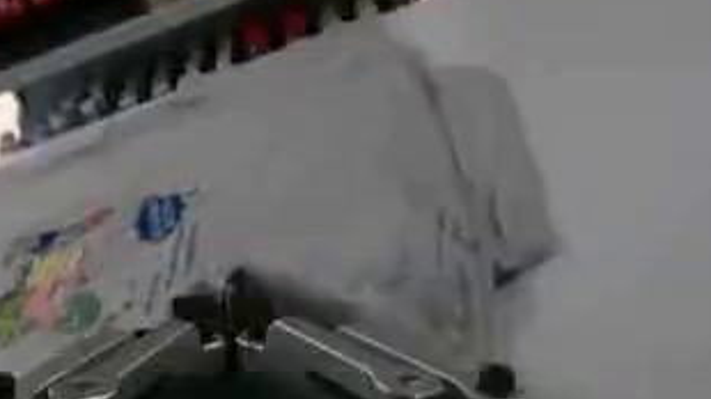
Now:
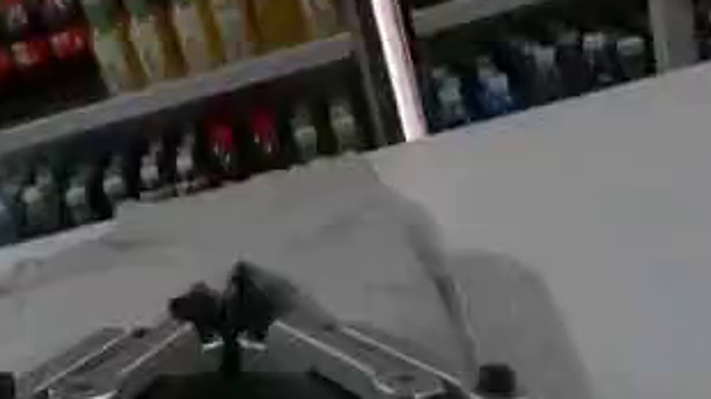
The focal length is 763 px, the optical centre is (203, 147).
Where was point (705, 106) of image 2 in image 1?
out of view
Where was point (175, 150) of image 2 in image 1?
[214, 54]
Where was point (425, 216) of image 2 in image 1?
[419, 54]
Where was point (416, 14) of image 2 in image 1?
out of view
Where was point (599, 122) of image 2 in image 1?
out of view
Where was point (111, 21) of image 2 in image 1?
out of view
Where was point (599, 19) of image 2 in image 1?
out of view
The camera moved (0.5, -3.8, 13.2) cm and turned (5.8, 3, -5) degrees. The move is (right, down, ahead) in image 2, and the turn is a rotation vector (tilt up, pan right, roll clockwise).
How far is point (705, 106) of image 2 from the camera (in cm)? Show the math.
Match in image 1: out of view, so can't triangulate
Estimated depth ≈ 46.0 cm
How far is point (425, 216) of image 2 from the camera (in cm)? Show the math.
Match in image 1: (419, 54)
Lens distortion: small
Without the rotation = (419, 54) rotated by (-5.8, -3, 5) degrees = (379, 149)
Parallax in y = 149 - 216 = -67 px
Pixels from centre = 149 - 147 = 2 px
Depth = (focal length × move down - pixels from centre × move ahead) / parallax = (763 × (-3.8) - 2 × 13.2) / (-67) = (-2899.4 - 26.4) / (-67) = -2925.8 / (-67) = 43.7 cm
